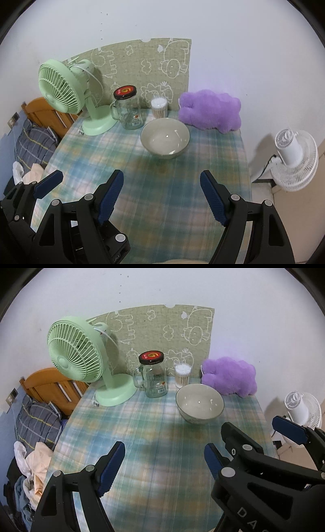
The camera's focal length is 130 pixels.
From where the picture was taken, the tabletop located at (183,203) is about 10.5 inches away.
From where the picture was taken, the pale grey-white bowl located at (165,138) is about 14.3 inches away.
From where the picture was taken, pixel (240,85) is about 13.7 inches away.
From where the picture was taken, pixel (175,99) is about 18.1 inches away.
From where the picture was taken, the purple plush located at (211,110) is about 14.3 inches away.
From where the picture was taken, pixel (109,148) is about 15.1 inches away.
